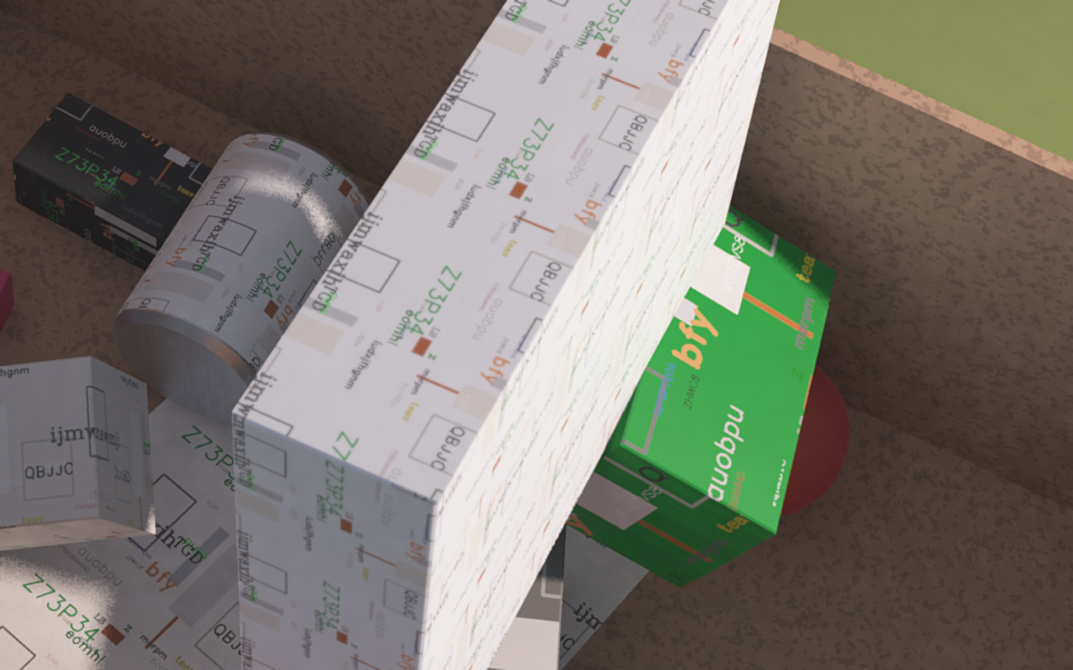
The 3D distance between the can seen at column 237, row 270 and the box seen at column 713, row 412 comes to 0.219 metres.
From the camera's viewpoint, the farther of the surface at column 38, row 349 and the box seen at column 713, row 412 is the surface at column 38, row 349.
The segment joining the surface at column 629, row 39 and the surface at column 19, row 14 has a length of 0.481 metres.
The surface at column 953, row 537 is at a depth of 1.006 metres.
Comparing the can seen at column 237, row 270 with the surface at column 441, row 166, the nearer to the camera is the surface at column 441, row 166.
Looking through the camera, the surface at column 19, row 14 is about 1.064 metres away.
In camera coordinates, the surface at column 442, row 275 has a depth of 0.615 metres.
